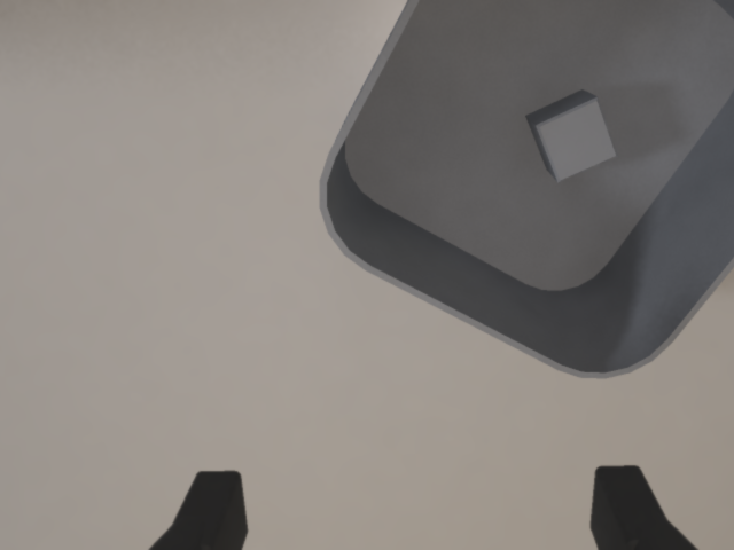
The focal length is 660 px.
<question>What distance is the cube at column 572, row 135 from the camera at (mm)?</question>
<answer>208 mm</answer>
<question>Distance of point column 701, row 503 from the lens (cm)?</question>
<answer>29.1 cm</answer>
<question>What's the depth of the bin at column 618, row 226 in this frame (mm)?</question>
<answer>240 mm</answer>
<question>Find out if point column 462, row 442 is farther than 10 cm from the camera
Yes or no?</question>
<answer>yes</answer>
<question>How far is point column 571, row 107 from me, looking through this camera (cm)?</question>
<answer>20.7 cm</answer>
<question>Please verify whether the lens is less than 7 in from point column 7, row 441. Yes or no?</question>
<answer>no</answer>
